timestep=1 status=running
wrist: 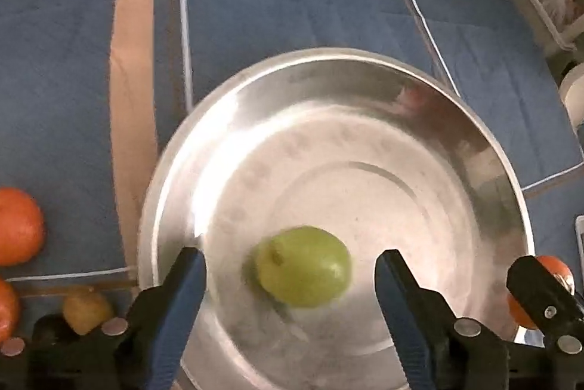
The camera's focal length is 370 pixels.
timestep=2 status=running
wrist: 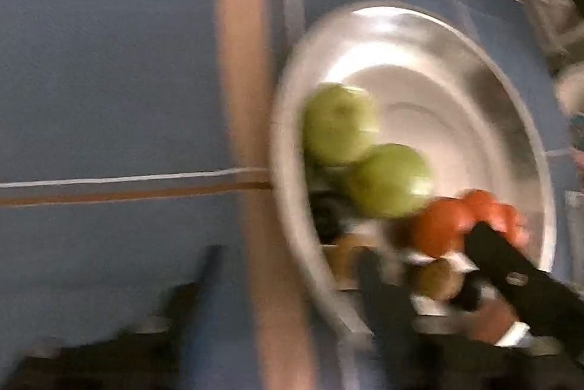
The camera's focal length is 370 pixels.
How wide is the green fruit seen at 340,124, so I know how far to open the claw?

3.5 cm.

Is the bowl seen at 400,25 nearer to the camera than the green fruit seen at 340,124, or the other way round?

The green fruit.

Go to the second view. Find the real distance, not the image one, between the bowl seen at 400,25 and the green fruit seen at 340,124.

11.3 cm.

